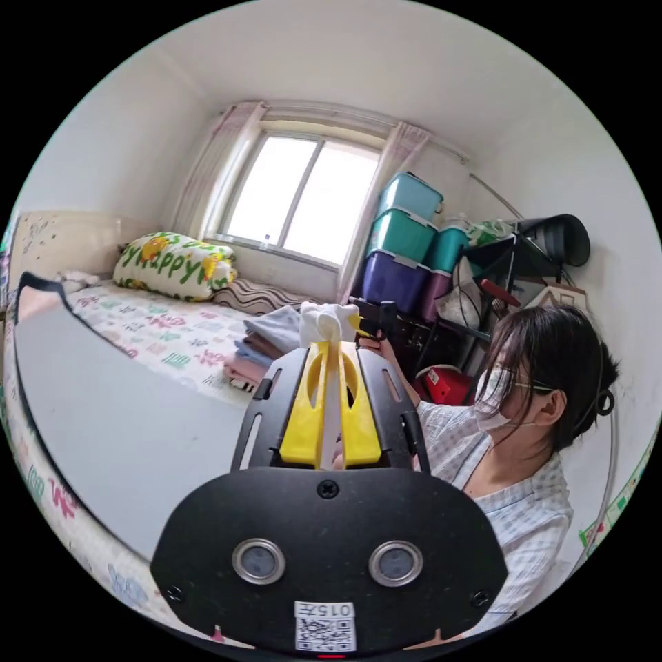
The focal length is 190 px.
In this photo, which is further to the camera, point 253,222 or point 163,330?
point 253,222

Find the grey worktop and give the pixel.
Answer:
[103, 414]

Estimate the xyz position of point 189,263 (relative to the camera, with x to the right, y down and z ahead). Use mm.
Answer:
(-1169, -600, 1262)

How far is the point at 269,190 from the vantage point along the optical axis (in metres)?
1.903

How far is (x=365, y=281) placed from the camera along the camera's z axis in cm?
155.2

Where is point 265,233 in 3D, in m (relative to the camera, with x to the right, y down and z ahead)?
(-0.794, -1.229, 2.028)

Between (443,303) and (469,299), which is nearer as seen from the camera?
(469,299)

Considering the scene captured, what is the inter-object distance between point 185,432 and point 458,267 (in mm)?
1525

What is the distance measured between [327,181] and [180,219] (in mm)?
1824

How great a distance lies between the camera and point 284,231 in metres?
2.006

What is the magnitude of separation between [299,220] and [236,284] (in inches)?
41.89

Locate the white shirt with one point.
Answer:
(324, 323)

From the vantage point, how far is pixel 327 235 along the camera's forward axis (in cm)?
203.8

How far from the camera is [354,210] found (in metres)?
1.945

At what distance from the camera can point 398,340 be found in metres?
1.402

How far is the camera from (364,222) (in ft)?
5.356

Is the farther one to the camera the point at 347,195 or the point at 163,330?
the point at 347,195

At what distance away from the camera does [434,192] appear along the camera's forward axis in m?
1.162

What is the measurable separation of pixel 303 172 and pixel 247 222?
934 mm
